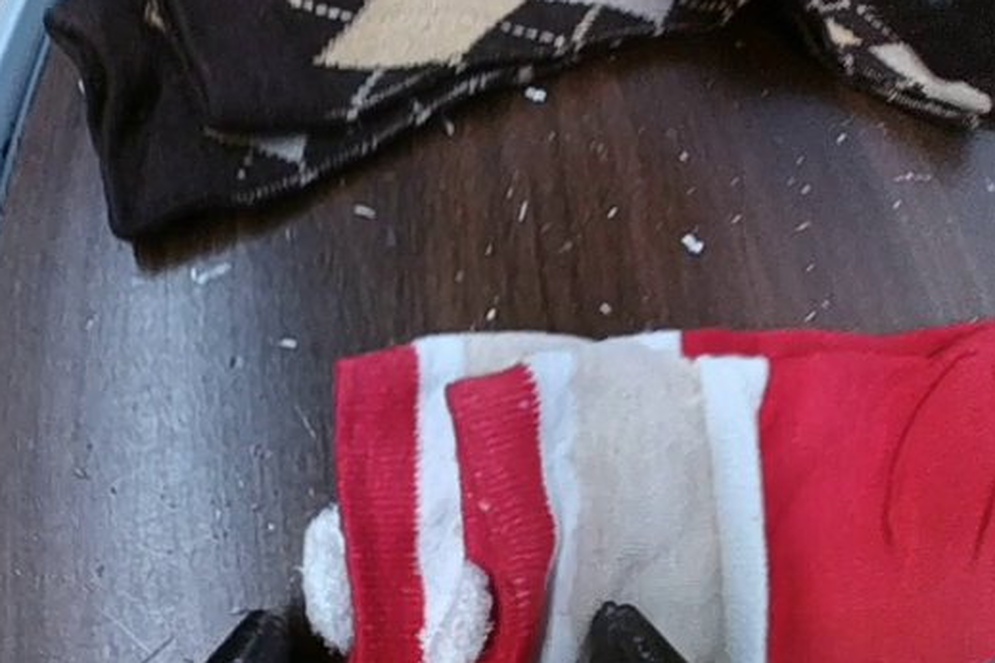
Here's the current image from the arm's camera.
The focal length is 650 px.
Lining the jaws up with the argyle sock at 277,45 requires a translation of 0.036 m to the left and 0.084 m up.
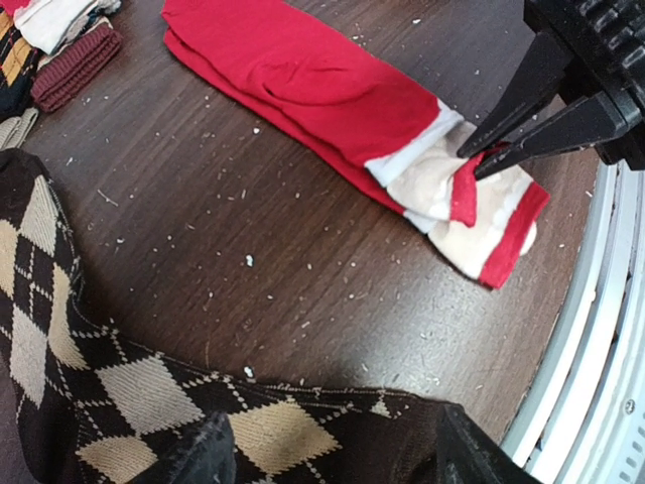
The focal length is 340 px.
Lining the jaws up with the dark brown argyle sock at 104,403 requires a translation of 0.102 m to the left and 0.023 m down.
